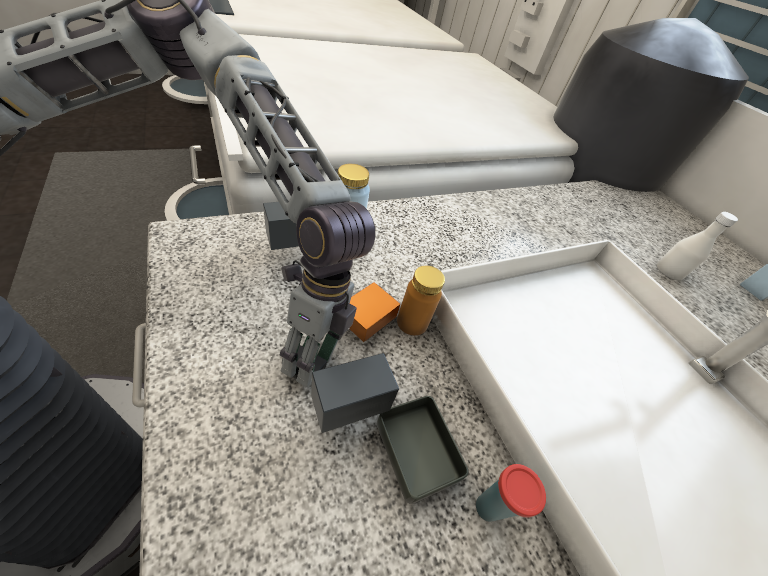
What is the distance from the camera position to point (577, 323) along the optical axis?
2.355ft

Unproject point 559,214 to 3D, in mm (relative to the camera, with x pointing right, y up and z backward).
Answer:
(511, 214, -1020)

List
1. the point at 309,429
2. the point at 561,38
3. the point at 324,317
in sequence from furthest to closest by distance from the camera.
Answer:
1. the point at 561,38
2. the point at 309,429
3. the point at 324,317

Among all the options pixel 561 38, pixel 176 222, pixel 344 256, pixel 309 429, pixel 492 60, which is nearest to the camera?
pixel 344 256

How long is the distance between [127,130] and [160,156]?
457 millimetres

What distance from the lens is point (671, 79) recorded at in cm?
98.1

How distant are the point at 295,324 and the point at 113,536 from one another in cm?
91.5

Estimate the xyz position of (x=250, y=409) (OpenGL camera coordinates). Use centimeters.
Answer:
(-19.5, -17.7, -51.2)

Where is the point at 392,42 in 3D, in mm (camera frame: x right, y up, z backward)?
(42, 1200, -1713)

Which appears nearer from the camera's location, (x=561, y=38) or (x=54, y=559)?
(x=54, y=559)

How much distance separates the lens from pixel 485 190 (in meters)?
1.14

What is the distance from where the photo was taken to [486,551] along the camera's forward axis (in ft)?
1.46

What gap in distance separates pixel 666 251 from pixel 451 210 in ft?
2.04

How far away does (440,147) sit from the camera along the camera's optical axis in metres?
1.00

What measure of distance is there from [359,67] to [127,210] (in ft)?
5.23

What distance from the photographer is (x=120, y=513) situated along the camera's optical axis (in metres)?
0.92

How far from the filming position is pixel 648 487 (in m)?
0.52

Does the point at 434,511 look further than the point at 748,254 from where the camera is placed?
No

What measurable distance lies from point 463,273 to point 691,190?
40.21 inches

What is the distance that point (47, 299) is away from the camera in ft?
5.14

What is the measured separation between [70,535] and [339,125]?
119.2 centimetres

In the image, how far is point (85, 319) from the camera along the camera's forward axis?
1535 mm
